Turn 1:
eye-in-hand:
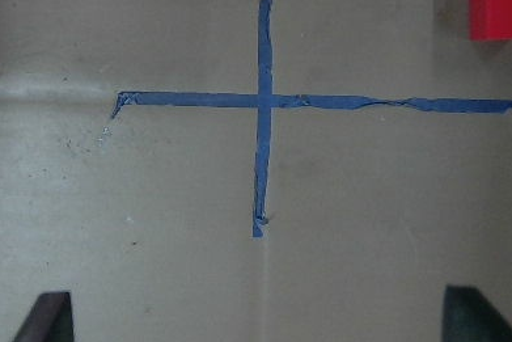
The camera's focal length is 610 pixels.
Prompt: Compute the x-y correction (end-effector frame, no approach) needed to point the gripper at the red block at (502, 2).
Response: Right 181 mm, up 85 mm

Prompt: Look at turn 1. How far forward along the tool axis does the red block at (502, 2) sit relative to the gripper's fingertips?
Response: 255 mm

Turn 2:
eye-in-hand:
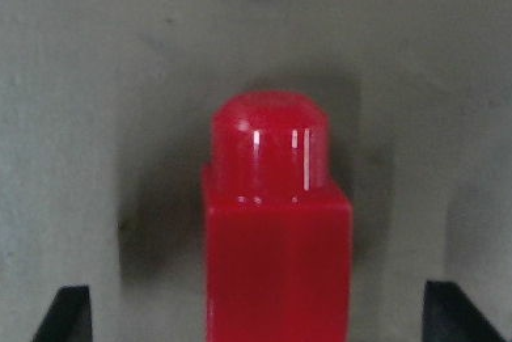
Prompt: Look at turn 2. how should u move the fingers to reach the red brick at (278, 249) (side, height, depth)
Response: Right 3 mm, up 26 mm, back 28 mm

